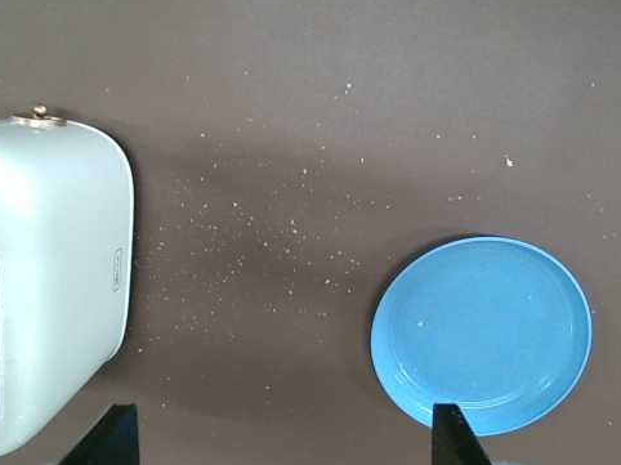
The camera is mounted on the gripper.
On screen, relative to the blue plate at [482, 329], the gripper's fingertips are lower.
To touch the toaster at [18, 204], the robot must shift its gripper 7 inches to the left, 2 inches up and 5 inches forward.
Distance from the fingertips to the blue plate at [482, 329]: 14 inches.
